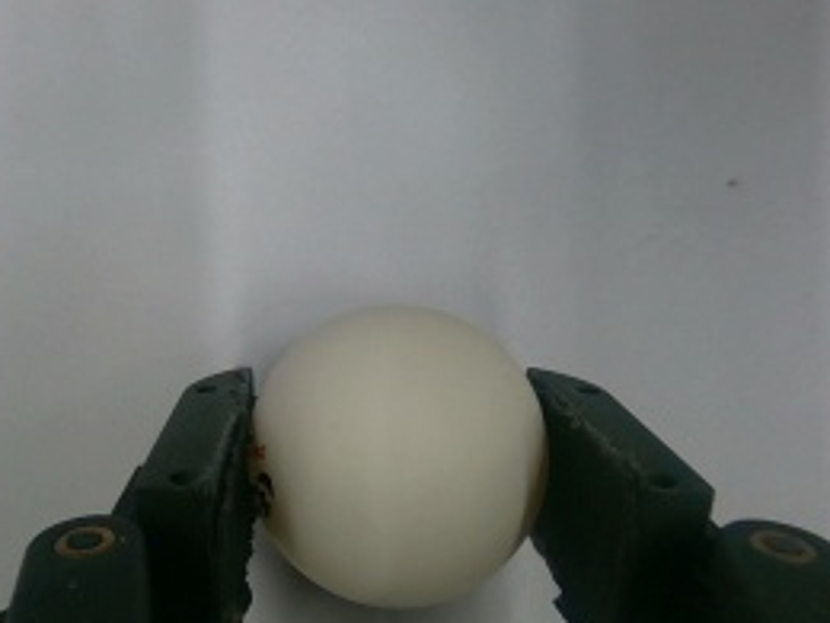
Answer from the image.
Q: I'm about to grab the white ball at x=397, y=410. How wide is it, in centimetres? Digits only.
A: 3.2
